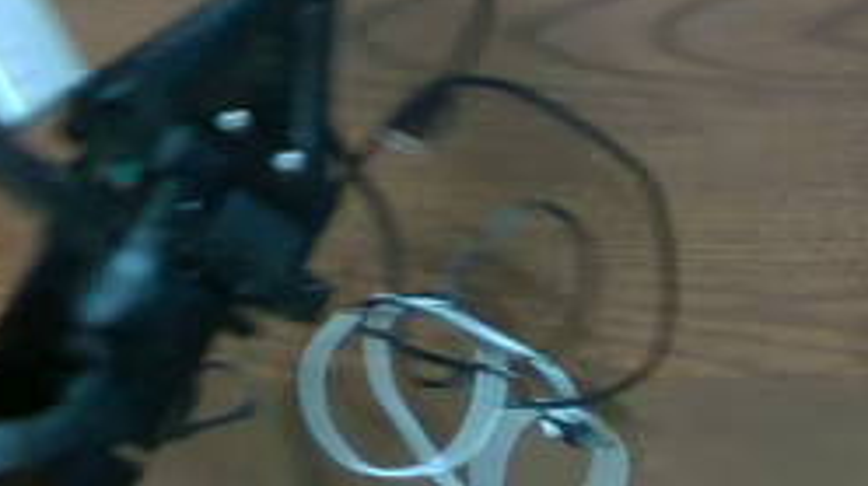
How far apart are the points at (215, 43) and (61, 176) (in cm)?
5.8
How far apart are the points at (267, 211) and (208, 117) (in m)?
0.032
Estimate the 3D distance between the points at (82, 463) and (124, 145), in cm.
8.8
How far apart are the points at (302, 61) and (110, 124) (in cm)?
6.3
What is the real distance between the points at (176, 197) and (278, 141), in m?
0.086
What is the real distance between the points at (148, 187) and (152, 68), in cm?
6.0
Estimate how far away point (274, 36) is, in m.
0.486
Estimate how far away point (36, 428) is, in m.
0.407
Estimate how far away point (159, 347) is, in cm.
44.7
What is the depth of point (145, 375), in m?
0.447
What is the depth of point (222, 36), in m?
0.451
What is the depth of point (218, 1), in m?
0.469
